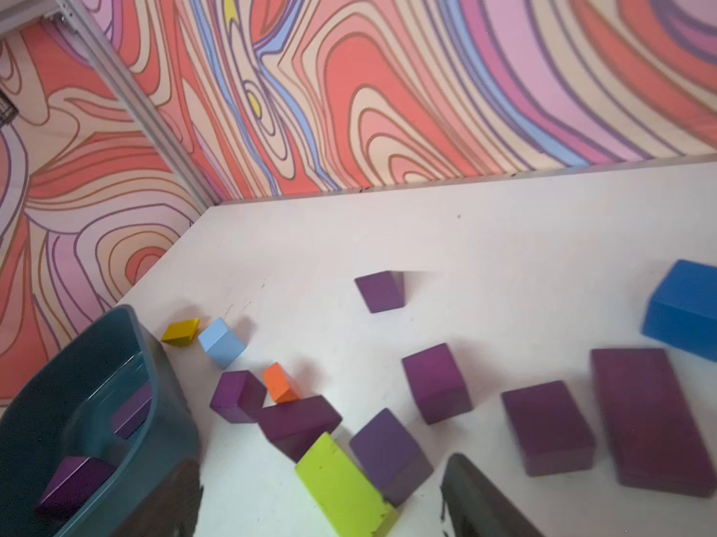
Input: Report fingertip-to-teal storage bin @ (54,423) range. A rough figure will do. Tell me briefly.
Output: roughly 423 millimeters
Input: how far forward must the claw go to be level with the light blue block @ (222,344)
A rough figure will do. Answer in a sentence.
Output: It's 202 millimeters.
Input: Does aligning the hand with the light blue block @ (222,344) involve moving right?
Output: No.
